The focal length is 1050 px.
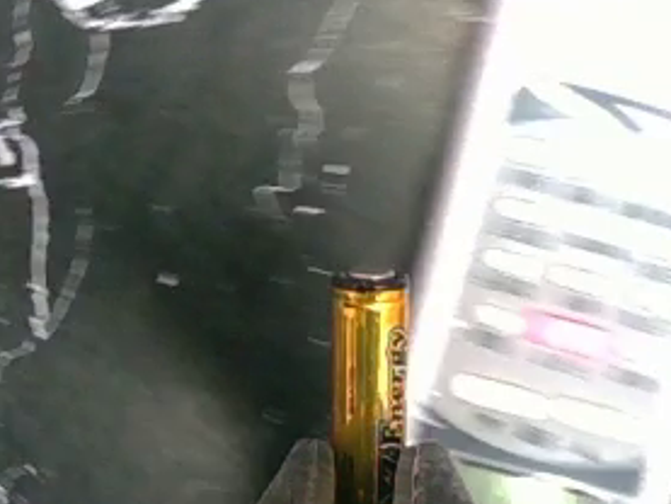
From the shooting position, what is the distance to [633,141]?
0.178m

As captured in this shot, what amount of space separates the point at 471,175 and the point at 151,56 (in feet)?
0.205

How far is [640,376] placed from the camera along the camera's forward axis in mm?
182

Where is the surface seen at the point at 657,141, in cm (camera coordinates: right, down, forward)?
(5.5, -1.9, 17.8)

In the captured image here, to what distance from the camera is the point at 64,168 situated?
199 mm

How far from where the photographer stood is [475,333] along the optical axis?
0.182 meters

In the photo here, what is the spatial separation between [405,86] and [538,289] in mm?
45

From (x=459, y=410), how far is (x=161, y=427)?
0.059m

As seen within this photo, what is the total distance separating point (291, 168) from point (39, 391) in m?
0.064

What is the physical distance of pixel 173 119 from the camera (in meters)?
0.198

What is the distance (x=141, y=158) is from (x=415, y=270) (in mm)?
54

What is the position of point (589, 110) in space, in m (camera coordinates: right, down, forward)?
(0.043, -0.024, 0.178)

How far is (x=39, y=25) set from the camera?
19.7cm

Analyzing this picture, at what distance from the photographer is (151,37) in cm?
19.6

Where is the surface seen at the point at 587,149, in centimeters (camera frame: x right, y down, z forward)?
(4.3, -1.7, 17.8)

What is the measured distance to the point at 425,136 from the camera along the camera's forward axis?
0.196 m

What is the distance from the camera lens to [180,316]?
202mm

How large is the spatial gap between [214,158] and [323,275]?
1.15 inches
